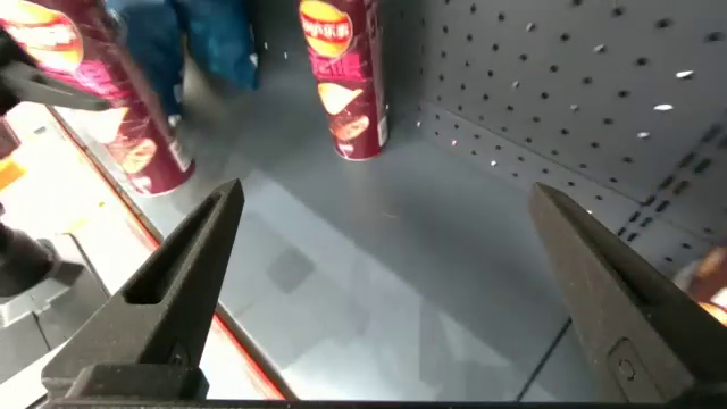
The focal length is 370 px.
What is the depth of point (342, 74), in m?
0.337
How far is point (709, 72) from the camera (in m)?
0.209
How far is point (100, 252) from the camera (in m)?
0.578
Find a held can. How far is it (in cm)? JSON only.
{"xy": [102, 92], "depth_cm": 27.7}
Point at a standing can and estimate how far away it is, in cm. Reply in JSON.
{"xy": [345, 74], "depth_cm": 33.6}
